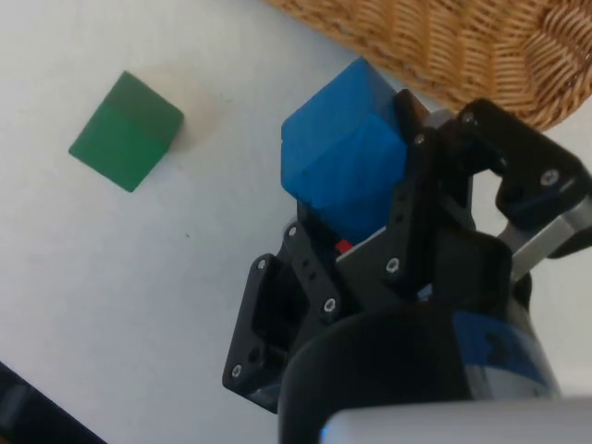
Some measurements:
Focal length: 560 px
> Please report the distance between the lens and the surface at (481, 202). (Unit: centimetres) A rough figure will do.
44 centimetres, roughly.
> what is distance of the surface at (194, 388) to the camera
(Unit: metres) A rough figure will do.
It's roughly 0.63 metres from the lens.
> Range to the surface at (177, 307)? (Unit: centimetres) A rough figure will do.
The camera is 54 centimetres from the surface at (177, 307).
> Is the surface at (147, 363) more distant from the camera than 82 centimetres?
Nope
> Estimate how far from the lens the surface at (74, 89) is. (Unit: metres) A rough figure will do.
It's 0.40 metres away.
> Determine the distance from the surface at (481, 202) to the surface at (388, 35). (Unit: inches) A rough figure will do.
Around 7 inches.
